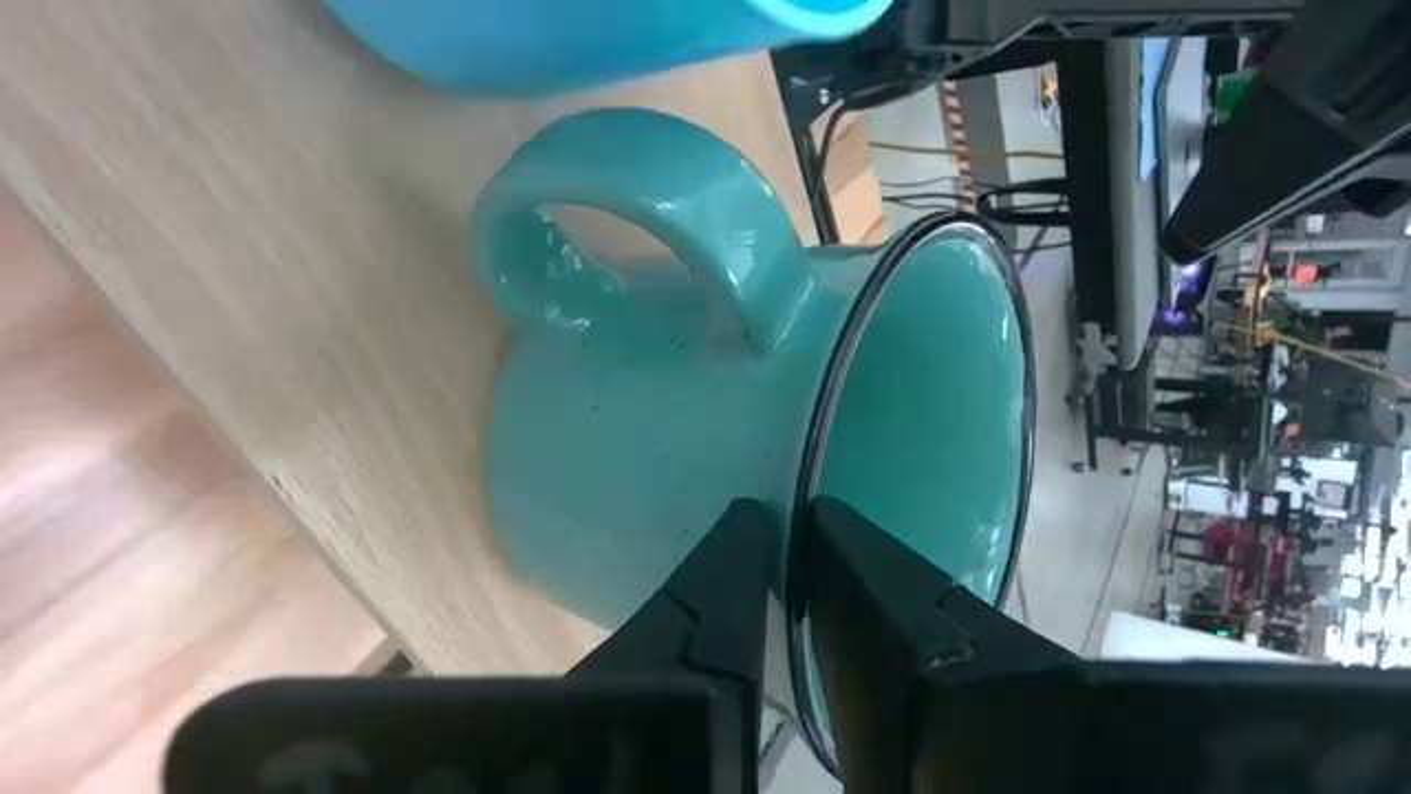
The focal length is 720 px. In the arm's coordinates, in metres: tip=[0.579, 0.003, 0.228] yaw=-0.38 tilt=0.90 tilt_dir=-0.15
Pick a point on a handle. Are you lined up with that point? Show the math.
Handle: at (625, 162)
Going straight down, the gripper lands at: (646, 486)
Gap right in the image: about -0.006 m
Gap up in the image: about 0.053 m
Image right, in the arm's axes = (cos(yaw), sin(yaw)) = (cos(-0.38), sin(-0.38)) = (0.929, -0.371)
Image up, in the arm's axes = (-sin(yaw), cos(yaw)) = (0.371, 0.929)
Move = gap right * image right + gap up * image up = -0.006 * (0.929, -0.371) + 0.053 * (0.371, 0.929) = (0.014, 0.051) m
New position = tip + move = (0.579, 0.003) + (0.014, 0.051) = (0.593, 0.054) m
Length of the move = sqrt(0.014^2 + 0.051^2) = 0.053 m
Lined up (within 0.02 m)? 0.053 >= 0.02, so no
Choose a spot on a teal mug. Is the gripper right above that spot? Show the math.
Teal mug: at (785, 373)
Going straight down, the gripper lands at: (646, 486)
Gap right in the image: about 0.008 m
Gap up in the image: about 0.021 m
Image right, in the arm's axes = (cos(yaw), sin(yaw)) = (cos(-0.38), sin(-0.38)) = (0.929, -0.371)
Image up, in the arm's axes = (-sin(yaw), cos(yaw)) = (0.371, 0.929)
Move = gap right * image right + gap up * image up = 0.008 * (0.929, -0.371) + 0.021 * (0.371, 0.929) = (0.015, 0.017) m
New position = tip + move = (0.579, 0.003) + (0.015, 0.017) = (0.594, 0.020) m
Length of the move = sqrt(0.015^2 + 0.017^2) = 0.023 m
Lined up (within 0.02 m)? 0.023 >= 0.02, so no
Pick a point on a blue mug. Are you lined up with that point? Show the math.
Blue mug: at (512, 47)
Going straight down, the gripper lands at: (646, 486)
Gap right in the image: about -0.016 m
Gap up in the image: about 0.071 m
Image right, in the arm's axes = (cos(yaw), sin(yaw)) = (cos(-0.38), sin(-0.38)) = (0.929, -0.371)
Image up, in the arm's axes = (-sin(yaw), cos(yaw)) = (0.371, 0.929)
Move = gap right * image right + gap up * image up = -0.016 * (0.929, -0.371) + 0.071 * (0.371, 0.929) = (0.011, 0.072) m
New position = tip + move = (0.579, 0.003) + (0.011, 0.072) = (0.590, 0.075) m
Length of the move = sqrt(0.011^2 + 0.072^2) = 0.073 m
Lined up (within 0.02 m)? 0.073 >= 0.02, so no
